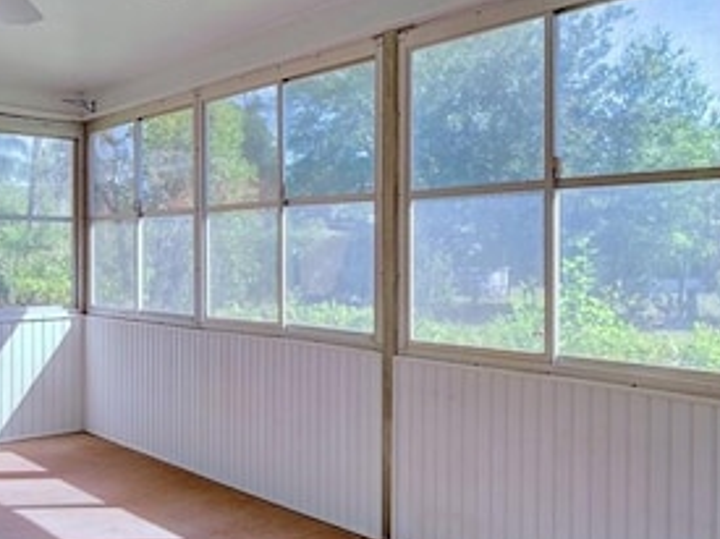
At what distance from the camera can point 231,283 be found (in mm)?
4876

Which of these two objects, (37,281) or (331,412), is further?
(37,281)

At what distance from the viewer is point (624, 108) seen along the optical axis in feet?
9.49

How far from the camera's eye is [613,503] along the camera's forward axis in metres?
2.87

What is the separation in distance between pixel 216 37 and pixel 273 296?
1.56m

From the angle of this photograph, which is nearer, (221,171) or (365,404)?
(365,404)

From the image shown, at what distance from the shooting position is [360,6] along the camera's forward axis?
3844 millimetres

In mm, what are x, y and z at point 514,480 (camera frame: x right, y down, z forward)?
(623, 844, 3211)

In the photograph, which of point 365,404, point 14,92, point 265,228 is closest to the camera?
point 365,404

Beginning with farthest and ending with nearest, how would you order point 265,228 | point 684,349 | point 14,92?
point 14,92 → point 265,228 → point 684,349

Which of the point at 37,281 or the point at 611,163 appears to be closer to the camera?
the point at 611,163

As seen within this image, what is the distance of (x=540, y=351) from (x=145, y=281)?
3408mm

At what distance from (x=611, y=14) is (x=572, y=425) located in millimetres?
1544

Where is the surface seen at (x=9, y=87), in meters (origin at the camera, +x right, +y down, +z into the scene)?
(-2.55, -1.33, 5.83)

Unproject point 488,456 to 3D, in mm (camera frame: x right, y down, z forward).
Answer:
(535, 774, 3317)

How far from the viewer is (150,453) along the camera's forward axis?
5.50 metres

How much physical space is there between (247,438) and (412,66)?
2327 millimetres

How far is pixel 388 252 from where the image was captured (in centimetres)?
378

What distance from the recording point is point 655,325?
280 cm

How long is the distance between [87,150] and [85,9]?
238 cm

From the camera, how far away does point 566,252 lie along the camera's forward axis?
10.1ft

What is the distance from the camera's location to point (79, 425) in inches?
249

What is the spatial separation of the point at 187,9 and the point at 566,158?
2.20 metres
